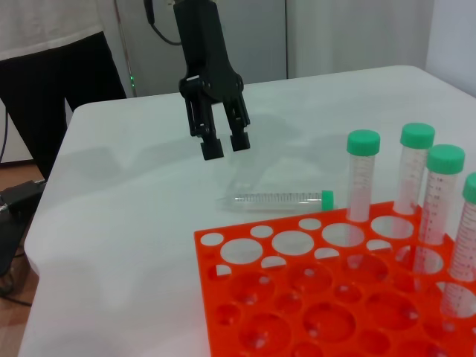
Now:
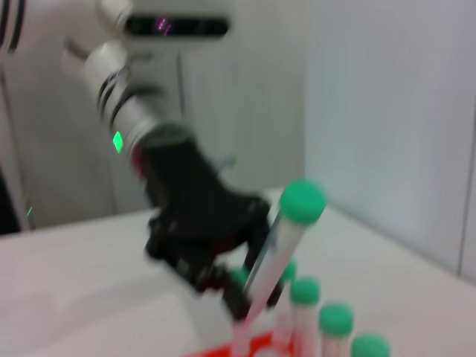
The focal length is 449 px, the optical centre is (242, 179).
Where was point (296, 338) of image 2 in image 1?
[422, 212]
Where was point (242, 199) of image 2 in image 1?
moved
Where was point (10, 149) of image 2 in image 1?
[113, 21]
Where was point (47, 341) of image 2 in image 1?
[158, 195]
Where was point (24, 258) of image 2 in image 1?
[134, 120]
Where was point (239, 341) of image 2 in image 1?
[355, 209]
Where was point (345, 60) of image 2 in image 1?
out of view
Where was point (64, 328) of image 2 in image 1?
[173, 185]
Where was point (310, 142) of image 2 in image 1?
[439, 12]
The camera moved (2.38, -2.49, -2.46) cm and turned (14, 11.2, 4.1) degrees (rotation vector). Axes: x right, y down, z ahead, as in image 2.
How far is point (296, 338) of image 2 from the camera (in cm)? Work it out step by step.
Match in image 1: (422, 212)
Lens distortion: small
Corrected for the turn = (422, 212) rotated by (-14, -11.2, -4.1) degrees = (337, 312)
Shift in x = 337 - 296 = 41 px
Pixels from centre = 337 - 242 = 95 px
Depth = (focal length * move right - pixels from centre * move ahead) / shift = (449 * 2.38 - 95 * (-2.46)) / 41 = (1068.62 - (-233.7)) / 41 = 1302.32 / 41 = 31.8 cm
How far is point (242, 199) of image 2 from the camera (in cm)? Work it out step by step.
Match in image 1: it moved, so can't triangulate
Estimated depth ≈ 28.7 cm
